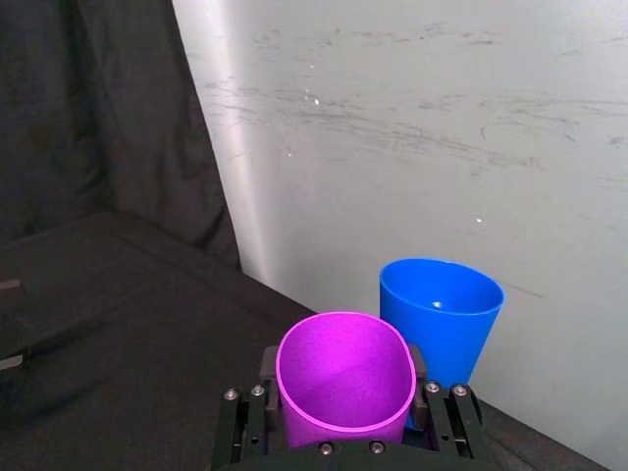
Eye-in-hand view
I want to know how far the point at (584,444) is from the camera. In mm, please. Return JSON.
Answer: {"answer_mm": 589}
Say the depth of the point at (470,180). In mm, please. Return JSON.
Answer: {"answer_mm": 552}
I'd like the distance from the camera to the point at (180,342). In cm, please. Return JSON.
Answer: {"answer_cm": 42.9}
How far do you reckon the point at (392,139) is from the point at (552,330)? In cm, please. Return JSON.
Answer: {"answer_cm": 36.8}
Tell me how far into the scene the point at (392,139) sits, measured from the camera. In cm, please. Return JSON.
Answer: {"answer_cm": 61.6}
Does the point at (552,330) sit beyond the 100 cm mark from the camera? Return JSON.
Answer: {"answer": false}
